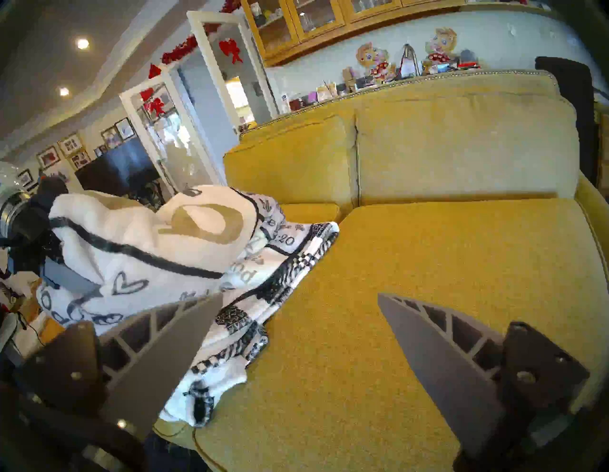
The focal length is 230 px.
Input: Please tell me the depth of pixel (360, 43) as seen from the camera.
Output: 178.6 centimetres
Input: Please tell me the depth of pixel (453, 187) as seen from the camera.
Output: 56.3 centimetres
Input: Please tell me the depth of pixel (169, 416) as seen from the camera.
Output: 26.8 centimetres
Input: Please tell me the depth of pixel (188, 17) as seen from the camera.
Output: 152.9 centimetres
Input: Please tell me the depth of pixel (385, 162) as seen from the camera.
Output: 67.0 centimetres
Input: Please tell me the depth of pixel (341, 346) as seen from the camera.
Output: 30.0 centimetres
